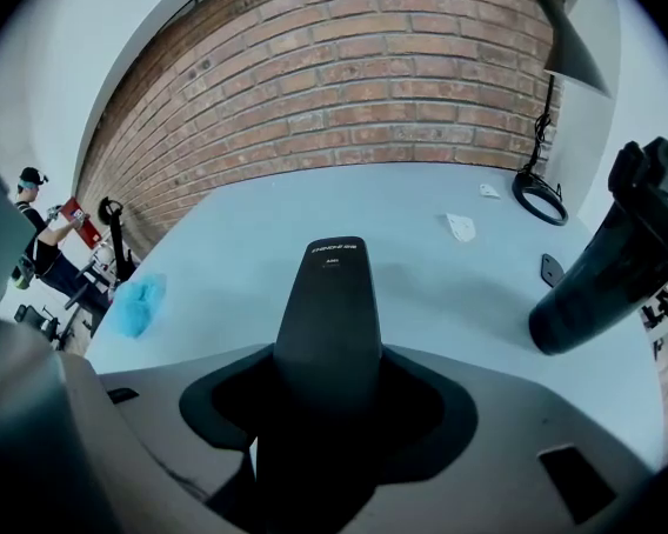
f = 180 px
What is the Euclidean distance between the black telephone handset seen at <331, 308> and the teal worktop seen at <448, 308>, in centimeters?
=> Approx. 15.9 centimeters.
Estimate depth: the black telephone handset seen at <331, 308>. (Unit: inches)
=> Approx. 4.2 inches.
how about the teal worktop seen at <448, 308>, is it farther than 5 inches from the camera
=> Yes.
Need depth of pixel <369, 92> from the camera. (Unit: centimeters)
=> Approx. 33.6 centimeters.
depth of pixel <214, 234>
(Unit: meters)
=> Approx. 0.382 meters.
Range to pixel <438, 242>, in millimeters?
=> Approx. 252 millimeters.
